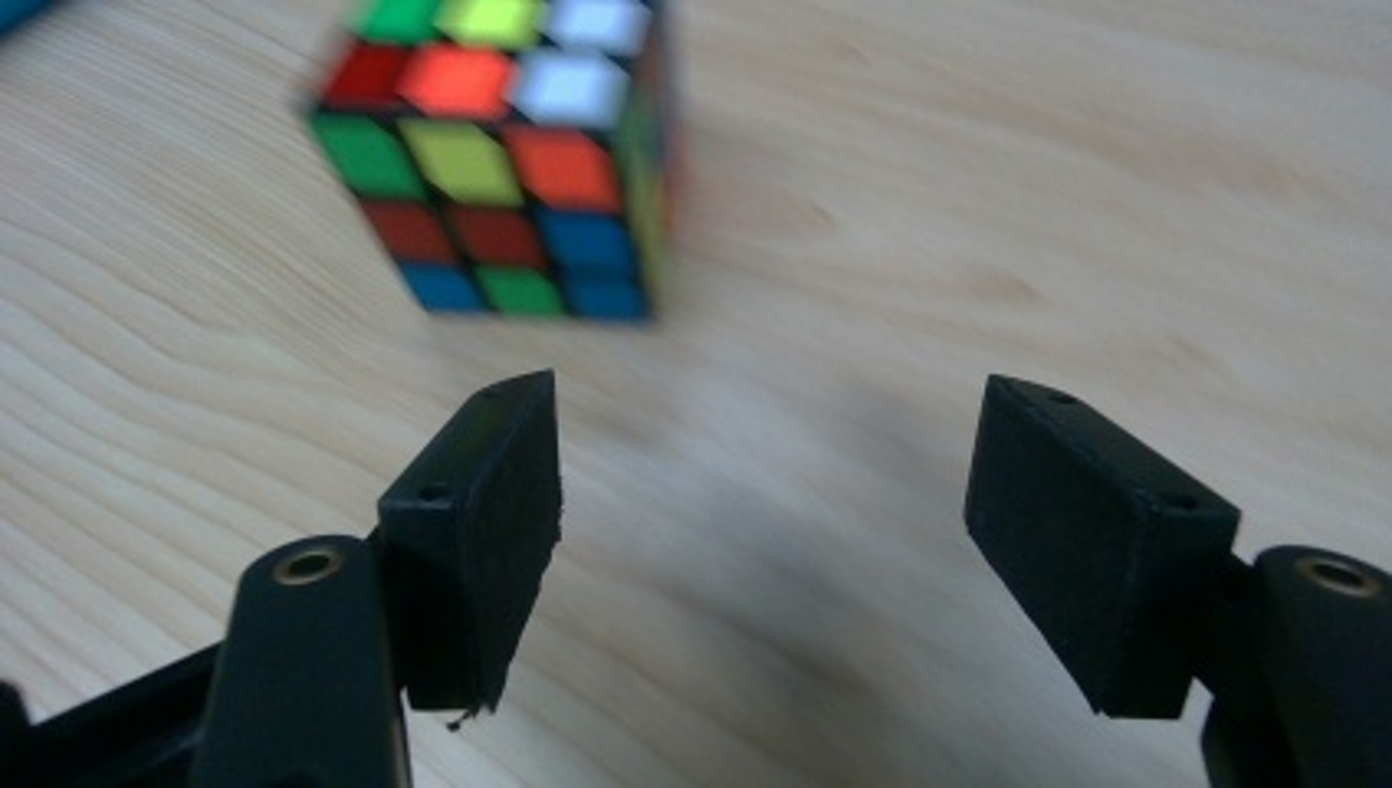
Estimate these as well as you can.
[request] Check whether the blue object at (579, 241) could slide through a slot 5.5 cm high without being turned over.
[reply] Yes
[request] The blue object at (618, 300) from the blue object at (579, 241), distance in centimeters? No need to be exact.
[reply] 2
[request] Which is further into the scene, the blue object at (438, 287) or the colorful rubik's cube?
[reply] blue object
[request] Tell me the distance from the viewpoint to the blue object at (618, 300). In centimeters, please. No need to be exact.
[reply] 15
